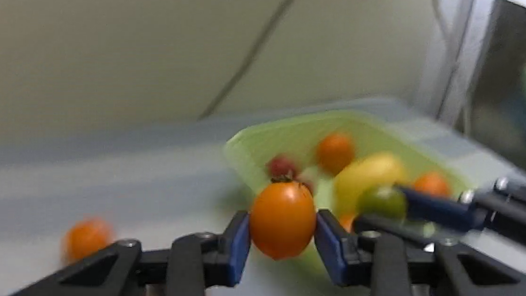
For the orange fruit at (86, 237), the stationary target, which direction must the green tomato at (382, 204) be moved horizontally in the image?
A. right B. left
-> B.
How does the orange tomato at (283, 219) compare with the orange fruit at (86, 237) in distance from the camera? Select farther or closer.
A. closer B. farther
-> A.
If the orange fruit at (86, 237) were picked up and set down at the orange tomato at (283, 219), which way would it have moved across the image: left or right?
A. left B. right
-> B.
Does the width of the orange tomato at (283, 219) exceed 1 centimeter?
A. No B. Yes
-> B.
